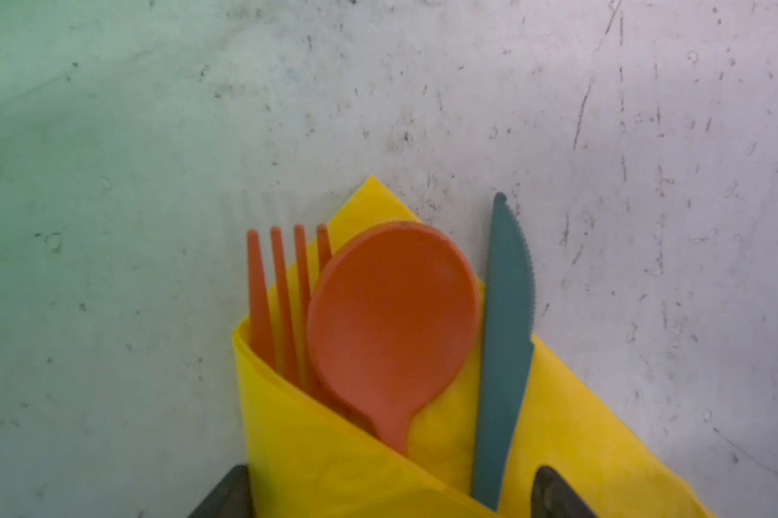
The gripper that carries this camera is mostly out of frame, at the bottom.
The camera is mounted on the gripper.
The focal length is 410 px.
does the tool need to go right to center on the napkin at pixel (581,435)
Yes

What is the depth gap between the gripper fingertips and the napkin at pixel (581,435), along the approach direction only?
It's 15 mm.

